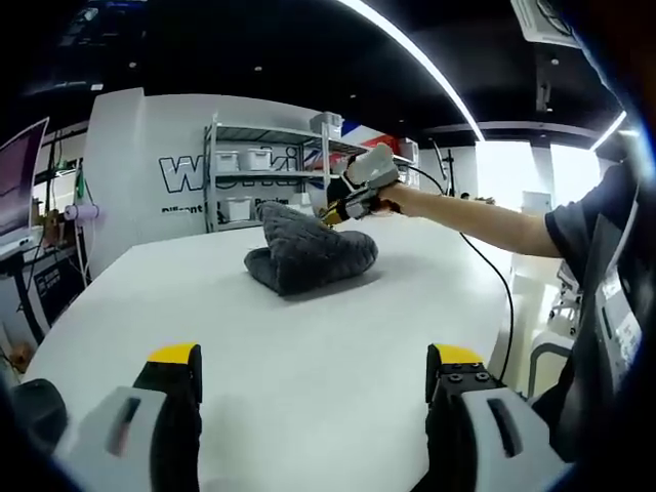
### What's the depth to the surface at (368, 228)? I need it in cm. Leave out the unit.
100.1

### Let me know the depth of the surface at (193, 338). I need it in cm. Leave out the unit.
17.8

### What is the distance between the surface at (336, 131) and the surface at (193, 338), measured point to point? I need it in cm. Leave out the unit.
376.1

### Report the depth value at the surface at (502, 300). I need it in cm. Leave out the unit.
21.2

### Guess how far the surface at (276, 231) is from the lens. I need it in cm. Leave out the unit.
30.0

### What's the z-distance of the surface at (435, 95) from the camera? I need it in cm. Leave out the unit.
317.0

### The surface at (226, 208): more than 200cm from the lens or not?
yes

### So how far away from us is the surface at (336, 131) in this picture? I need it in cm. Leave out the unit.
328.6

